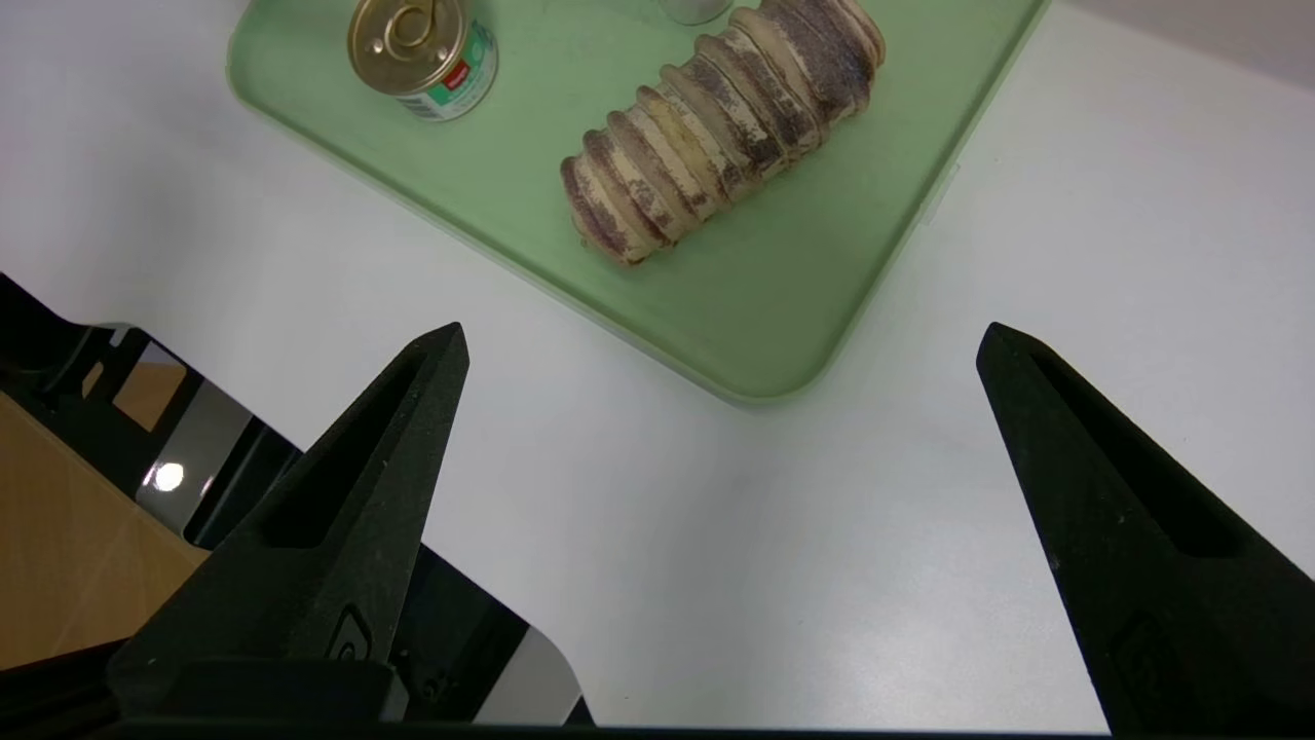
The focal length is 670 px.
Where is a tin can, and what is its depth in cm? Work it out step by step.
Location: (422, 49)
Opposite edges: (350, 60), (497, 60)
Size in pixels = 497 − 350 = 147 px
Physical size ≈ 7.1 cm
Distance from the camera = focal length × physical size / size in pixels = 670 × 7.1 / 147 = 32.4 cm
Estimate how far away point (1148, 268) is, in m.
0.275
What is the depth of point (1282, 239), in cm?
26.5
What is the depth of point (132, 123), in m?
0.404
